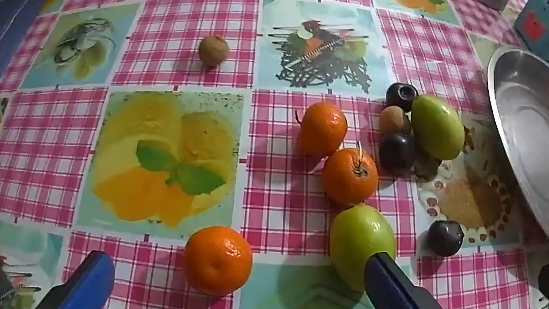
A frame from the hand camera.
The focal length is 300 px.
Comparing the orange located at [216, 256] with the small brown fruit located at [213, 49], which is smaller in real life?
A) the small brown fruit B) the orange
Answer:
A) the small brown fruit
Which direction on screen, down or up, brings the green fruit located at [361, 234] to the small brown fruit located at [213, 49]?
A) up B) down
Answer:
A) up
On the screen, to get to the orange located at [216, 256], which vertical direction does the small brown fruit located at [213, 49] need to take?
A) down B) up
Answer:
A) down
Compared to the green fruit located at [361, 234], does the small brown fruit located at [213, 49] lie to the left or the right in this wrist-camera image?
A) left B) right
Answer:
A) left
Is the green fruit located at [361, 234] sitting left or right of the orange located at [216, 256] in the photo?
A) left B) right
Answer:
B) right
